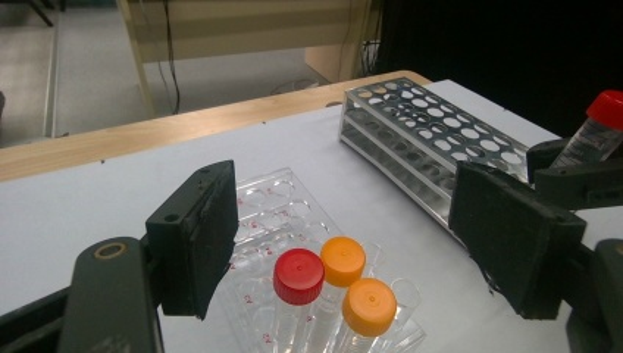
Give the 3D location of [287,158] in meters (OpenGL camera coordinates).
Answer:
(-0.029, 0.023, -0.390)

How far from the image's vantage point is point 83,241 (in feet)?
0.899

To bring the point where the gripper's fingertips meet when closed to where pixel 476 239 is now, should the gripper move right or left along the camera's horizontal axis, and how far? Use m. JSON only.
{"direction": "right", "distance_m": 0.037}

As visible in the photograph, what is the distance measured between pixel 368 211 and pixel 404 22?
128.6 centimetres

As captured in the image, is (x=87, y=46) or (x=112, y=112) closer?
(x=112, y=112)

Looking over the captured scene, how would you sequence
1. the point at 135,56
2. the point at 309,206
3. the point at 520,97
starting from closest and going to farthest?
the point at 309,206
the point at 520,97
the point at 135,56

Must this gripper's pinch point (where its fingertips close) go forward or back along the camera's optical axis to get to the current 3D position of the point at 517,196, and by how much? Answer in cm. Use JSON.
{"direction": "back", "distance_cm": 3.6}

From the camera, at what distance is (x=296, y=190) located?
0.805ft

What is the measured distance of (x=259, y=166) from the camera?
372 mm

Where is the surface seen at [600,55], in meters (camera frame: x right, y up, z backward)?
(0.744, 0.313, -0.817)

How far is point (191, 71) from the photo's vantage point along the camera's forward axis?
2181 millimetres

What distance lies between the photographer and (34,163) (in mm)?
370

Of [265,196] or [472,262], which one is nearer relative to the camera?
[265,196]

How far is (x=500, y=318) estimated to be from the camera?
255 mm

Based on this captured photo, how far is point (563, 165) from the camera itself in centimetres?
16.3

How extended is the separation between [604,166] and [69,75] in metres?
2.577

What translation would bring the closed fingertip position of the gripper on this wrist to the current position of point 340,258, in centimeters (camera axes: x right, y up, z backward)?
(0.3, -3.4, -2.9)

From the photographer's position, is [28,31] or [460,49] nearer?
[460,49]

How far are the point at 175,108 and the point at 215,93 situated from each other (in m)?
0.420

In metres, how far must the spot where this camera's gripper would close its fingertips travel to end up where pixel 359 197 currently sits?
0.241

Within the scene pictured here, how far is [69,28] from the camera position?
262.9 cm

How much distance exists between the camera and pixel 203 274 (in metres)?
0.074

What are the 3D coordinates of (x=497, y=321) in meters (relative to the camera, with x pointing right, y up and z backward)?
(0.149, -0.116, -0.253)

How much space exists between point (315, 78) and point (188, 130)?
75.52 inches

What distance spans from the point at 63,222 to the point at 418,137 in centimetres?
34.1

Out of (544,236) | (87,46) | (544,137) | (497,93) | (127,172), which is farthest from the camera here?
(87,46)

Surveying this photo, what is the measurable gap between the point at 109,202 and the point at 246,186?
0.539 feet
